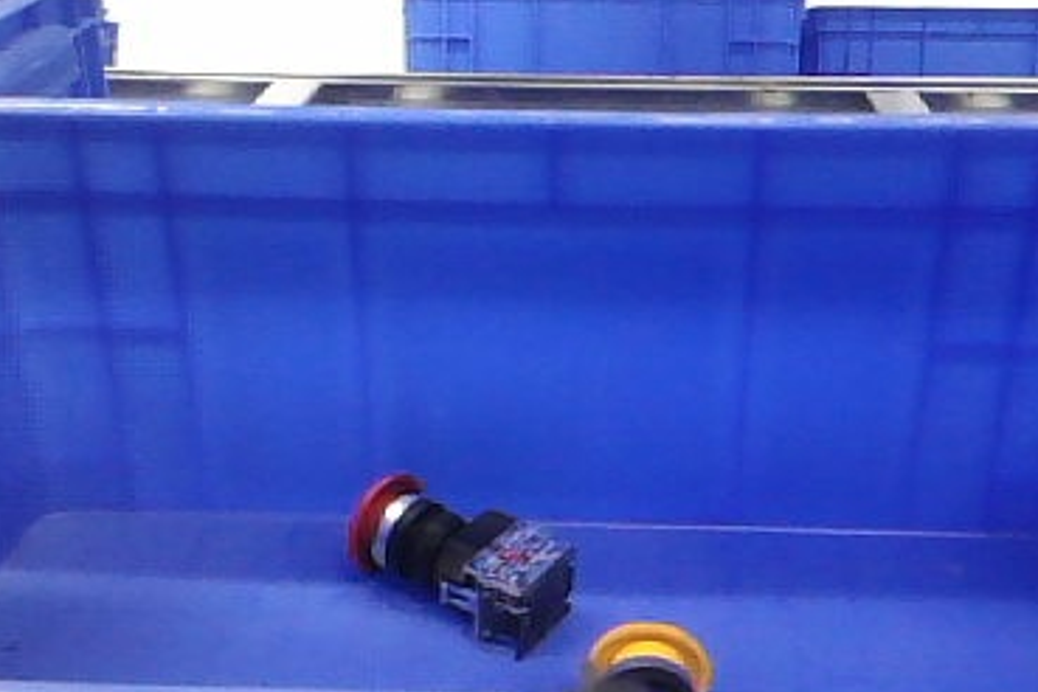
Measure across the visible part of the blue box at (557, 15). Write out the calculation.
True size: about 41.7 cm
Edges: (405, 14), (799, 19)
Size in the image = sqrt((799 - 405)^2 + (19 - 14)^2) = 394 px
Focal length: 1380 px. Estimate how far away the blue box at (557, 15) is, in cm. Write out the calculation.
Depth = focal length * true size / size in the image = 1380 * 41.7 / 394 = 146.1 cm
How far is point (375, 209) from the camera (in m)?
0.48
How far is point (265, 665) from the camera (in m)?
0.46
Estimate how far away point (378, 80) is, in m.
1.14
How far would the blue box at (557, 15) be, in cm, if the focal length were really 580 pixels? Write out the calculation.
Depth = focal length * true size / size in the image = 580 * 41.7 / 394 = 61.4 cm
